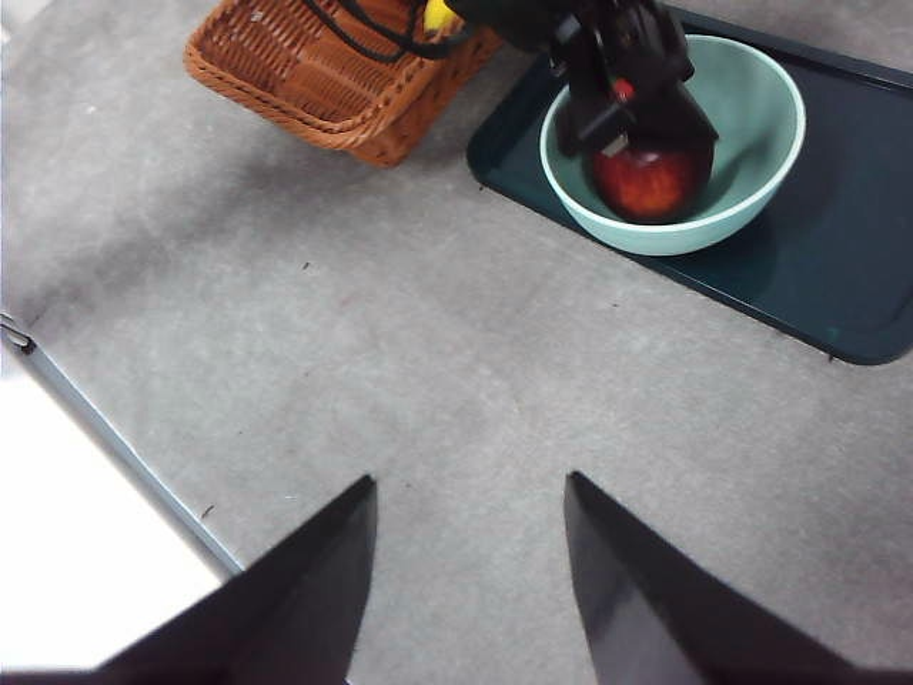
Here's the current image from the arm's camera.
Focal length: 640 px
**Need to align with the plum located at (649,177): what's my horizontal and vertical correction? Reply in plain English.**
85 millimeters right and 34 millimeters up should do it.

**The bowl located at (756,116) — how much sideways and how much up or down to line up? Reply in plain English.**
Slide 145 millimeters right and 60 millimeters up.

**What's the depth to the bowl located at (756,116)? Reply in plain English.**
The depth is 325 millimeters.

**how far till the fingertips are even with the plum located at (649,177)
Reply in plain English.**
207 millimeters.

